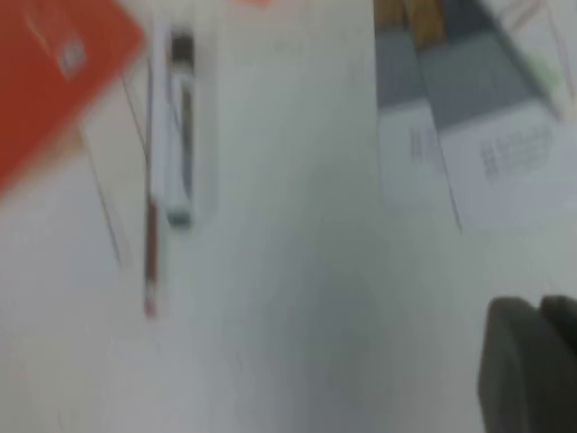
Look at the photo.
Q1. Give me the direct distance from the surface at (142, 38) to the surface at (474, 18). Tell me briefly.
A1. Estimated: 241 mm.

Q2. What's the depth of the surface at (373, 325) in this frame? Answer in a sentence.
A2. The camera is 339 mm from the surface at (373, 325).

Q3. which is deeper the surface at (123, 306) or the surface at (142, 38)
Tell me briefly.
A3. Looks like the surface at (142, 38).

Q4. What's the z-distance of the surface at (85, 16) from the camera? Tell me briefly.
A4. About 530 mm.

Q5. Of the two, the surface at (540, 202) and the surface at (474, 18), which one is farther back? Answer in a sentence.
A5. That's the surface at (474, 18).

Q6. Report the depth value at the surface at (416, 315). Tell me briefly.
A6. Estimated at 331 mm.

